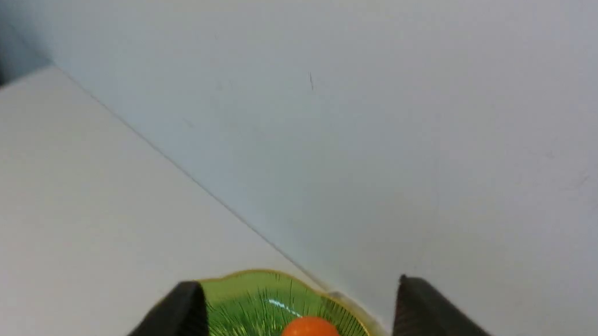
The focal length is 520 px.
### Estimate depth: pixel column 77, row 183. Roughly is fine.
54 centimeters

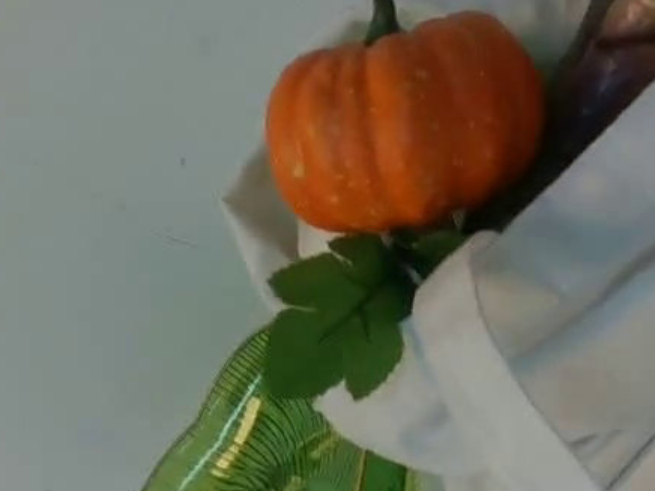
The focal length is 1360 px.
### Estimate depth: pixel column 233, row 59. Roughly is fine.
58 centimeters

